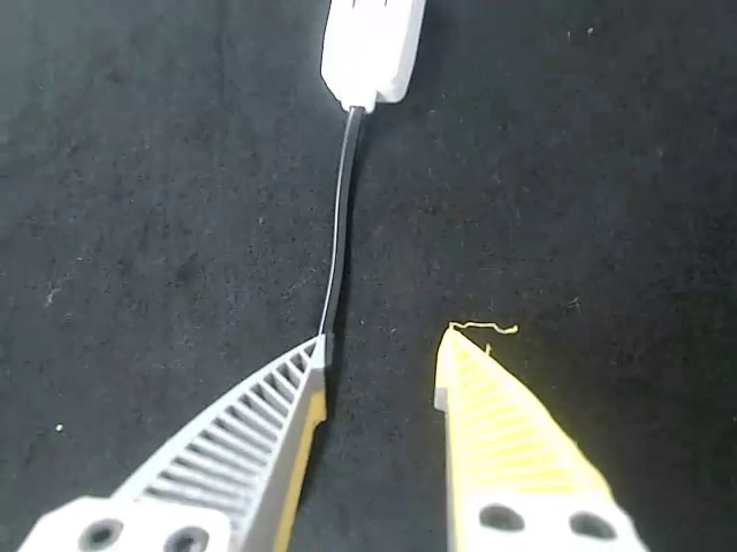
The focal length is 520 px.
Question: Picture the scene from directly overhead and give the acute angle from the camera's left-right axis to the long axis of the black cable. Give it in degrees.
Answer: 81

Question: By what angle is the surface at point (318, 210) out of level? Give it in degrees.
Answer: 0

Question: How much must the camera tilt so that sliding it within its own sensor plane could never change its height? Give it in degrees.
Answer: 22

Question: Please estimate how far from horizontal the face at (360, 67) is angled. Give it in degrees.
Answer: 21

